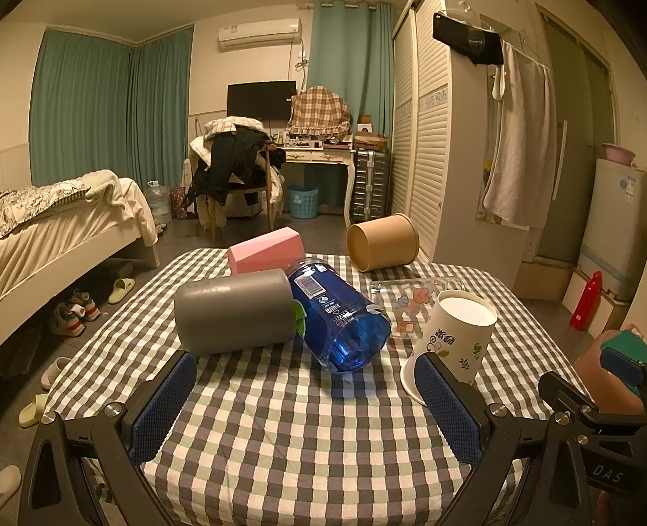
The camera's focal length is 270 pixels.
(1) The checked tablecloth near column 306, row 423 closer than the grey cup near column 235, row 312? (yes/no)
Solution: yes
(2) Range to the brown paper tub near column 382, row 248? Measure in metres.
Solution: Roughly 0.380 metres from the viewpoint.
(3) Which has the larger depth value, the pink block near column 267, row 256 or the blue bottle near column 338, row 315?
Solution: I'd go with the pink block.
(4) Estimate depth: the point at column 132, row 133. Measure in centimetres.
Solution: Maybe 245.3 centimetres.
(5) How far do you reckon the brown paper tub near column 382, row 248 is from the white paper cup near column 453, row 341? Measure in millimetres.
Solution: About 225 millimetres apart.
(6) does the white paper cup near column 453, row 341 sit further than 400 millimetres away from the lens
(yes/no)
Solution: no
